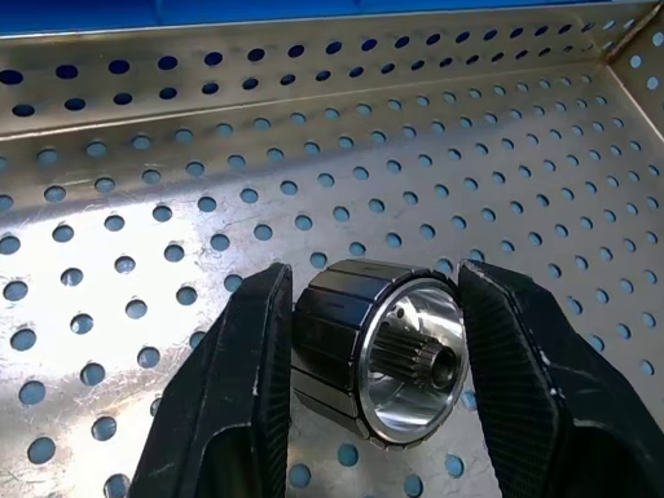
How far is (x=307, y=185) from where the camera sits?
7.25 inches

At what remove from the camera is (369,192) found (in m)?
0.191

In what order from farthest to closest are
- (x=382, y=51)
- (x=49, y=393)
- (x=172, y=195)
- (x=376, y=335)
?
(x=382, y=51), (x=172, y=195), (x=49, y=393), (x=376, y=335)

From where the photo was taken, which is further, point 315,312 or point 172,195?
point 172,195

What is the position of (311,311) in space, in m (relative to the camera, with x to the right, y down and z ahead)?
(-0.004, 0.012, 0.103)

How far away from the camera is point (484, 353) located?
85 millimetres

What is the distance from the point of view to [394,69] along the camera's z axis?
0.207 meters

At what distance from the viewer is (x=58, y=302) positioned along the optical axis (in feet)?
0.463

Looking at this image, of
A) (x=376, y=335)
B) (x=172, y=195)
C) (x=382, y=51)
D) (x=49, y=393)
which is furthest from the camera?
(x=382, y=51)

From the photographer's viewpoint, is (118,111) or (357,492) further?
(118,111)

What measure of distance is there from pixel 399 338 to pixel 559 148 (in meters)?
0.171

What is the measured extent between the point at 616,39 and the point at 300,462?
0.251 meters

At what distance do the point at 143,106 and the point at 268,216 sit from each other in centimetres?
5.7

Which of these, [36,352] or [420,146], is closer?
[36,352]

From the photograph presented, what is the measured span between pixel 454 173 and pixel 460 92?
46mm

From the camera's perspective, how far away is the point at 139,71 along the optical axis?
0.510 ft

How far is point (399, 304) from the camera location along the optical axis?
0.340 feet

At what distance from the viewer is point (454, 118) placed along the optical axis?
0.723 feet

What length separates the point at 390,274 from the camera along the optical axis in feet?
0.327

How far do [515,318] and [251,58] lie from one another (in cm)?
13.2

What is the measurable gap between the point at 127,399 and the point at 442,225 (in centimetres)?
12.3

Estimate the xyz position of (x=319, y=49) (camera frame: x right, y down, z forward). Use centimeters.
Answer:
(-0.5, -7.1, 17.9)

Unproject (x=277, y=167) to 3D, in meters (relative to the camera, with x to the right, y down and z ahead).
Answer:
(-0.020, -0.030, 0.184)
